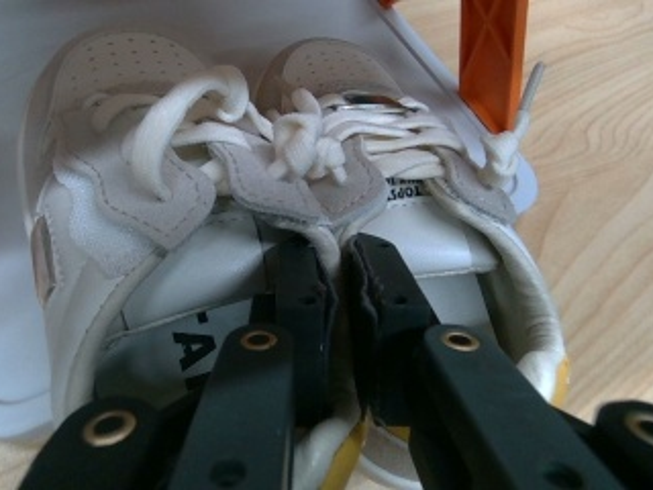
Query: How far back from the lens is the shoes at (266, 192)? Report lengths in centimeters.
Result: About 9.3 centimeters.
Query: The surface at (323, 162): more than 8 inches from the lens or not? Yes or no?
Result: No.
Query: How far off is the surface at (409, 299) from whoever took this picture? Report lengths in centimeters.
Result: About 8.0 centimeters.
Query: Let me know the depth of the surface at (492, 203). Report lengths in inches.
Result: About 4.6 inches.
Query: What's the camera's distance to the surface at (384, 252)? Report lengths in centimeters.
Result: About 9.6 centimeters.
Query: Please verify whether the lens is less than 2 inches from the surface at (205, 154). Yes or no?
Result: No.
